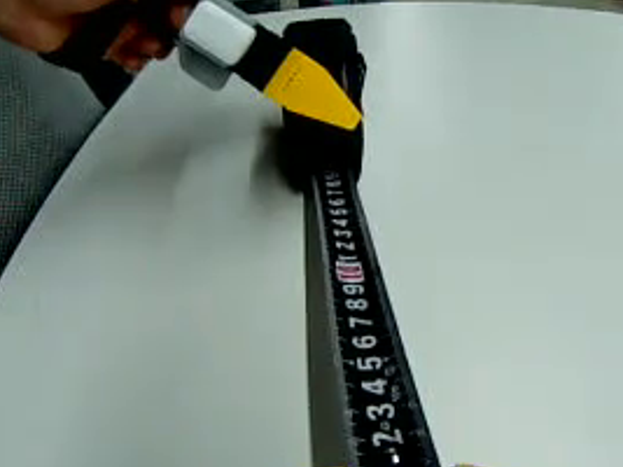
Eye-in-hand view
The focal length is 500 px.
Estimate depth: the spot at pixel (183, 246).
10.3 inches.
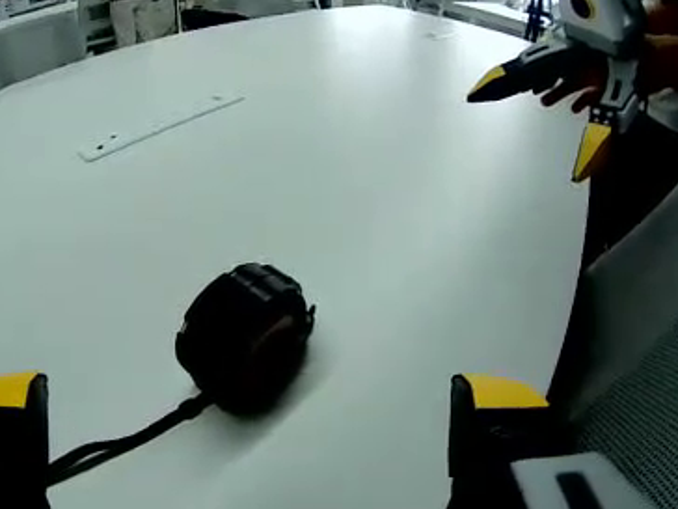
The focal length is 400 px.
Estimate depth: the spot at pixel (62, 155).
17.4 inches.
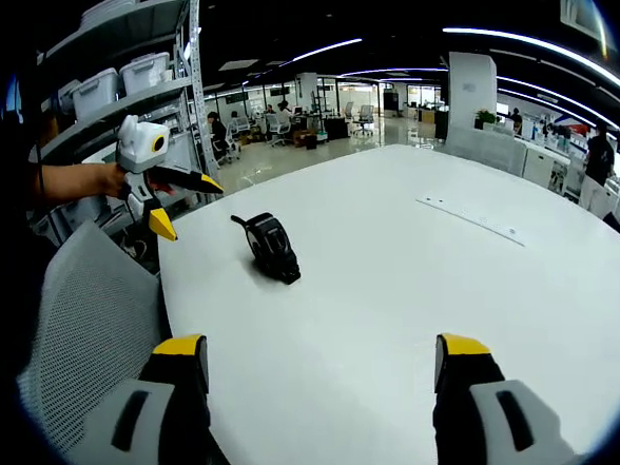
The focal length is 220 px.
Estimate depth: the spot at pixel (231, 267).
14.7 inches.
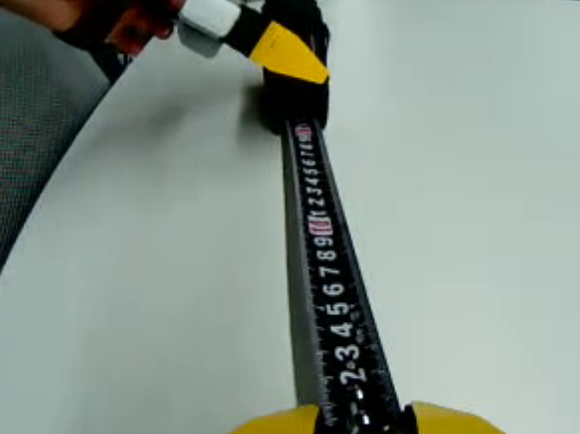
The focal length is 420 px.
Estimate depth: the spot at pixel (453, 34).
16.7 inches.
